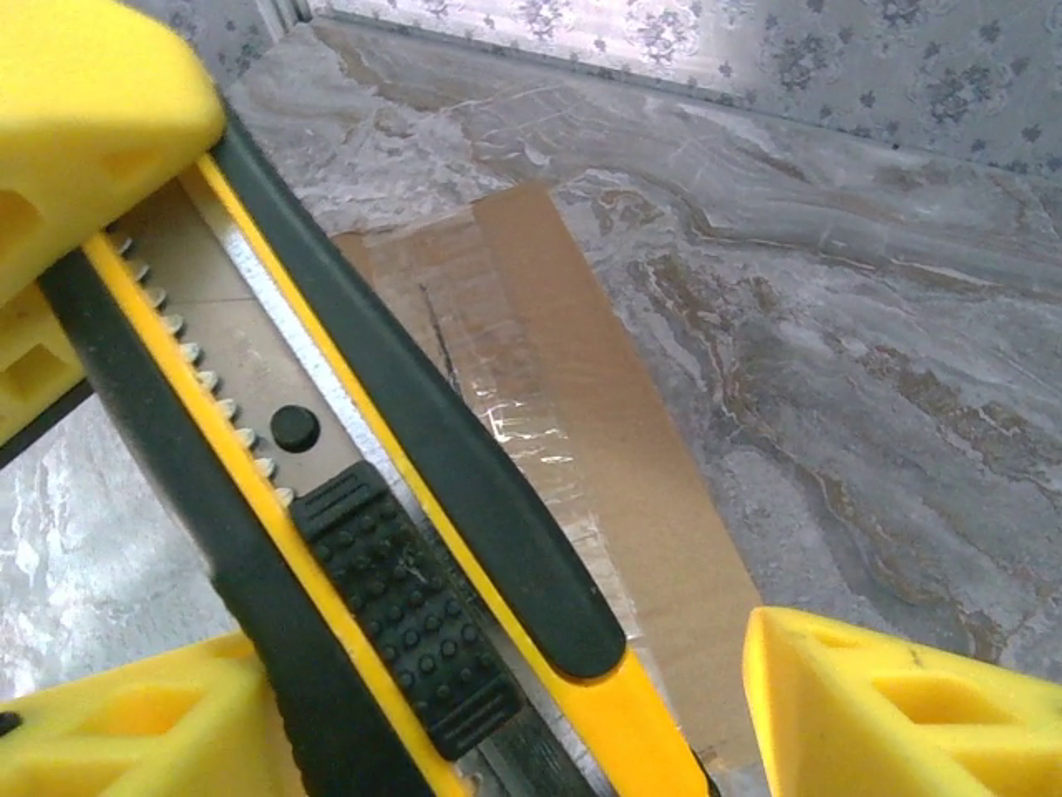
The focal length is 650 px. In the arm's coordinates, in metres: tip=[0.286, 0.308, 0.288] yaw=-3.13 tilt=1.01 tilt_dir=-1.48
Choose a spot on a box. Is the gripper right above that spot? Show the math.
Box: pixel (492, 286)
Where the gripper would land: (540, 644)
Offset right in the image ~ -0.028 m
Offset up in the image ~ 0.157 m
Image right, in the arm's axes = (cos(yaw), sin(yaw)) = (cos(-3.13), sin(-3.13)) = (-1.000, -0.012)
Image up, in the arm's axes = (-sin(yaw), cos(yaw)) = (0.012, -1.000)
Move = offset right * image right + offset up * image up = -0.028 * (-1.000, -0.012) + 0.157 * (0.012, -1.000) = (0.030, -0.157) m
Goal = tip + move = (0.286, 0.308) + (0.030, -0.157) = (0.316, 0.151) m
Distance to move = sqrt(0.030**2 + (-0.157)**2) = 0.160 m
Lined up (within 0.02 m)? 0.160 >= 0.02, so no
